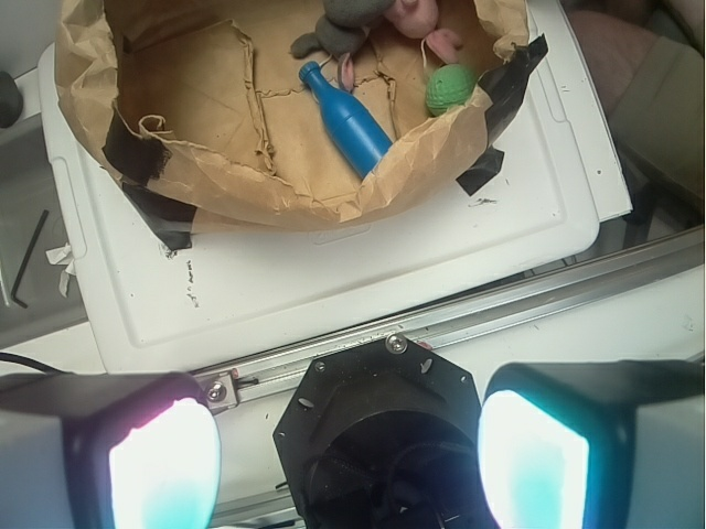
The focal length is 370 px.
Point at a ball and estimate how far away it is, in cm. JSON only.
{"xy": [450, 87], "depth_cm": 25.9}
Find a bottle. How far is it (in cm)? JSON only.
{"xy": [345, 118], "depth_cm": 26.9}
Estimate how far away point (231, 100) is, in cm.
29.1
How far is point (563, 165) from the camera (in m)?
0.296
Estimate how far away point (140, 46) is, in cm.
28.4
